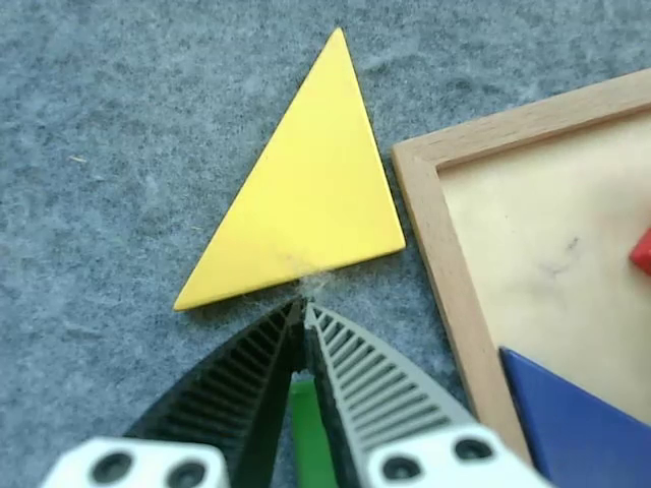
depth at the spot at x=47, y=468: 13 cm
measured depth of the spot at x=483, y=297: 13 cm
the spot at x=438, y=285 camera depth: 13 cm
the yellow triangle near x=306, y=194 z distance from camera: 13 cm
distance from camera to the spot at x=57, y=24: 15 cm
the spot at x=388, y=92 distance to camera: 14 cm
